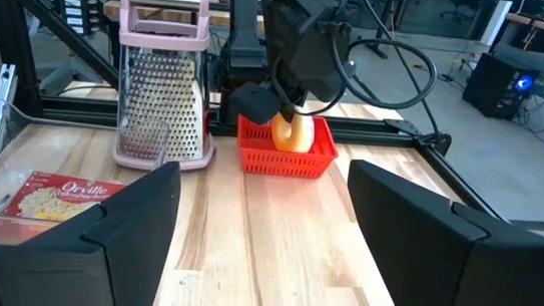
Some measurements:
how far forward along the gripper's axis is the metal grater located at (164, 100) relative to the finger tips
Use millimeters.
347
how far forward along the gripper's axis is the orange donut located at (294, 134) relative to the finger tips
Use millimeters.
359
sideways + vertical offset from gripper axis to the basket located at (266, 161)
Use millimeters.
right by 28 and down by 175
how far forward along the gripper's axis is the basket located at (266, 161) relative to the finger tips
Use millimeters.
356
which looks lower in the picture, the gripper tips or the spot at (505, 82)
the gripper tips
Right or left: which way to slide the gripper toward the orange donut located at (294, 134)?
right
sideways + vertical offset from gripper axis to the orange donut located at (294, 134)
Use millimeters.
right by 67 and down by 133
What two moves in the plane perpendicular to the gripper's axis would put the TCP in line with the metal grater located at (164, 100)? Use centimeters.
left by 12.0 and down by 7.6
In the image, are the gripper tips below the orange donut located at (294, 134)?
yes
